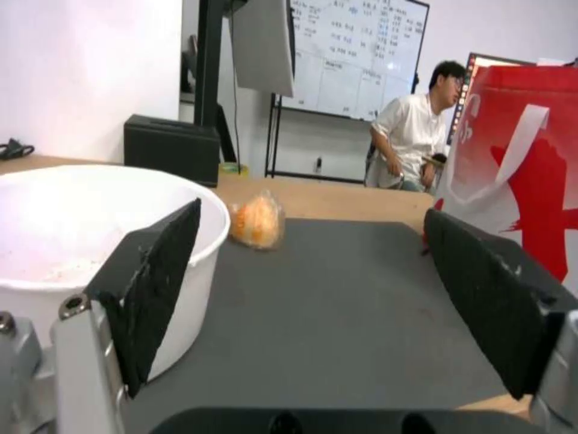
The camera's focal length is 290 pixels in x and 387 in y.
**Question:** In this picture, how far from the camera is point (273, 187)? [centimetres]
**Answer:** 79.7 centimetres.

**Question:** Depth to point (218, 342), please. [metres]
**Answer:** 0.309 metres.

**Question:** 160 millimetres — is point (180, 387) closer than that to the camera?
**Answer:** No.

